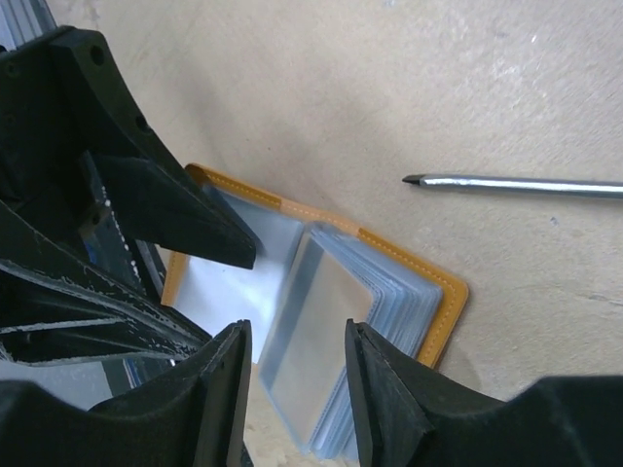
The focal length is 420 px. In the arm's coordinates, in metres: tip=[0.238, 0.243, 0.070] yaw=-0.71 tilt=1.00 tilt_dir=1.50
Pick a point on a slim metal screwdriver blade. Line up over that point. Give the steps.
Slim metal screwdriver blade: pixel (613, 190)
Where the gripper would land: (354, 299)
Error right in the image ≈ 0.083 m
Error up in the image ≈ 0.043 m
Image right, in the arm's axes = (cos(yaw), sin(yaw)) = (cos(-0.71), sin(-0.71)) = (0.758, -0.652)
Image up, in the arm's axes = (-sin(yaw), cos(yaw)) = (0.652, 0.758)
Move = error right · image right + error up · image up = 0.083 · (0.758, -0.652) + 0.043 · (0.652, 0.758) = (0.091, -0.022) m
Goal = tip + move = (0.238, 0.243) + (0.091, -0.022) = (0.329, 0.221) m
Length of the move = √(0.091² + (-0.022)²) = 0.094 m
Lined up to begin with (within 0.02 m)? 0.094 ≥ 0.02, so no
